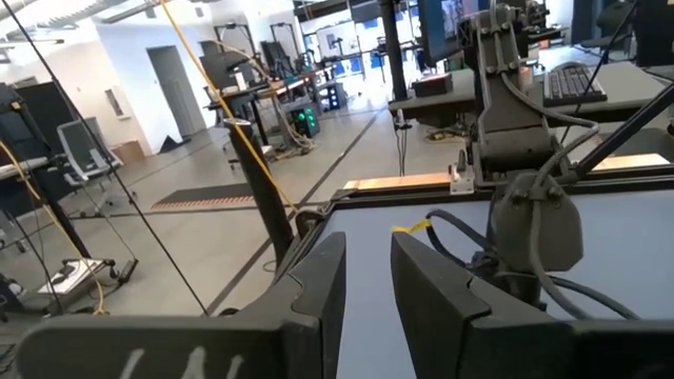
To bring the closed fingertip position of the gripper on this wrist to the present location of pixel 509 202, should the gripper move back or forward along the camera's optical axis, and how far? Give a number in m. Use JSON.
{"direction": "forward", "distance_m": 0.154}

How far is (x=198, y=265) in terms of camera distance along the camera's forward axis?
7.937 feet

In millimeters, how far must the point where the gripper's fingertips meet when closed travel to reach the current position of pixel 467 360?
52

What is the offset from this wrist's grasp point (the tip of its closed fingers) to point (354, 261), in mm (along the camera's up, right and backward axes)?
(-110, 18, -535)

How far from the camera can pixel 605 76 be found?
1.14 metres

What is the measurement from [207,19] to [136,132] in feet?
7.38

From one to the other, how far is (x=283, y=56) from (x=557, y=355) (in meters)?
5.12

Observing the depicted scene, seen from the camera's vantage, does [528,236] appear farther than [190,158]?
No

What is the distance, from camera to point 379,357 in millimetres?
438

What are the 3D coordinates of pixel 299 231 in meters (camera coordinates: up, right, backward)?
(-0.089, -0.094, -0.801)

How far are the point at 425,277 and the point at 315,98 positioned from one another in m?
5.37

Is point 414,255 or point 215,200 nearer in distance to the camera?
point 414,255

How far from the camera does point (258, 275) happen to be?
2141 mm

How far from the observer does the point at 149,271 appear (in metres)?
2.53

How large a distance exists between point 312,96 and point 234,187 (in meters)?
2.21

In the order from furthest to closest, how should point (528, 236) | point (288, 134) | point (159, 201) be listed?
point (288, 134) → point (159, 201) → point (528, 236)

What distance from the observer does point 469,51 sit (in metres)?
0.46

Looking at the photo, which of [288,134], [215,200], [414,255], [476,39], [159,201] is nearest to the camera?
[414,255]

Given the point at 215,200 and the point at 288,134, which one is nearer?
the point at 215,200

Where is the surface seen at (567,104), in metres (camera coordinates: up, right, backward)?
(0.252, 0.649, -0.965)

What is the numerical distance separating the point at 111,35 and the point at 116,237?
12.220 feet

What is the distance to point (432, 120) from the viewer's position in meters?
1.18

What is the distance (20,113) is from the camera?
78.50 inches

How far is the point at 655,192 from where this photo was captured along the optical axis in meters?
0.62

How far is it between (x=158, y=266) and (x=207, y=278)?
0.59 m

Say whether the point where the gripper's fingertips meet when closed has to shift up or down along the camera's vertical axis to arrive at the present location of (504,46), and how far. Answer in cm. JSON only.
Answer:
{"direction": "up", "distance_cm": 18.6}

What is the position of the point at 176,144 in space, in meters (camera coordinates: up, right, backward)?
(0.880, -2.971, -6.182)
